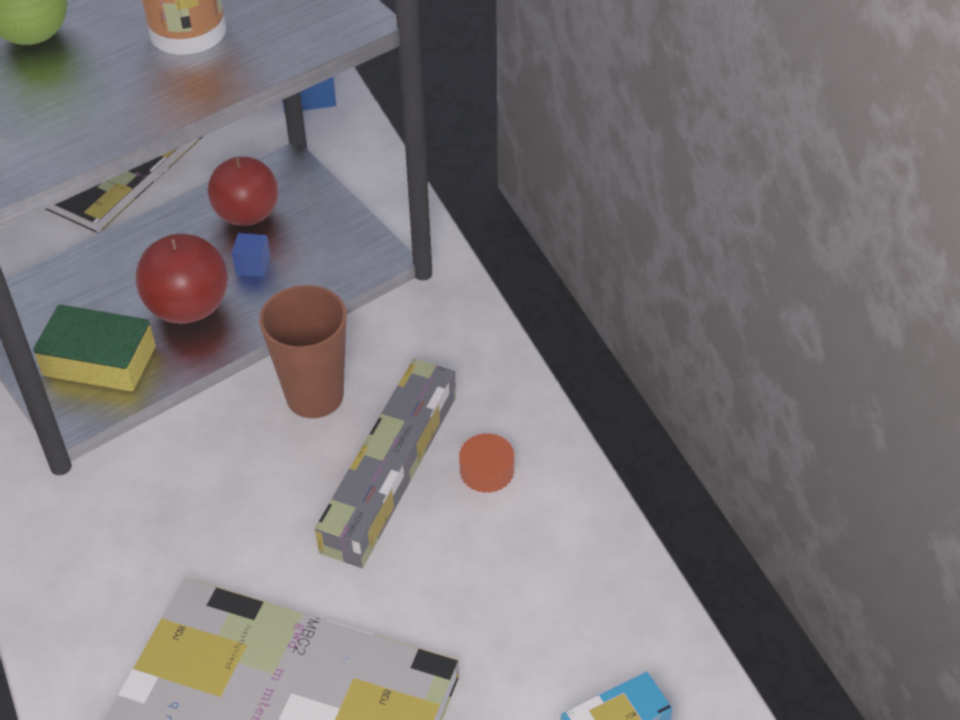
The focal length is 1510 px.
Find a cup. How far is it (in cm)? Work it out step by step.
Location: (311, 365)
Opposite edges: (303, 285), (303, 416)
Apparent size = 416 − 285 = 131 px
Real size ≈ 11.9 cm
Distance from the camera = focal length × real size ÷ apparent size = 1510 × 11.9 ÷ 131 = 137.2 cm
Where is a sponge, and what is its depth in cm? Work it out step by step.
Location: (95, 347)
Opposite edges: (39, 337), (149, 357)
Apparent size = √((149 − 39)² + (357 − 337)²) = 112 px
Real size ≈ 9.8 cm
Distance from the camera = focal length × real size ÷ apparent size = 1510 × 9.8 ÷ 112 = 132.1 cm
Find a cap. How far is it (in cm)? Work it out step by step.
Location: (486, 462)
Opposite edges: (487, 434), (487, 492)
Apparent size = 492 − 434 = 58 px
Real size ≈ 5.1 cm
Distance from the camera = focal length × real size ÷ apparent size = 1510 × 5.1 ÷ 58 = 132.8 cm
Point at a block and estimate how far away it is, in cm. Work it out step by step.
Location: (251, 255)
Opposite edges: (249, 275), (252, 234)
Apparent size = √((252 − 249)² + (275 − 234)²) = 41 px
Real size ≈ 3.9 cm
Distance from the camera = focal length × real size ÷ apparent size = 1510 × 3.9 ÷ 41 = 143.6 cm
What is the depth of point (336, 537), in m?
1.225
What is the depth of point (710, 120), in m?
1.690
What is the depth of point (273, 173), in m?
1.543
